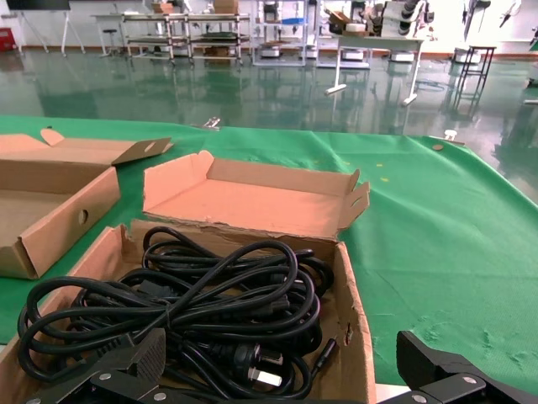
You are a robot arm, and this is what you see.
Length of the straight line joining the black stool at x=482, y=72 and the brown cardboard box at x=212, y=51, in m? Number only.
4.069
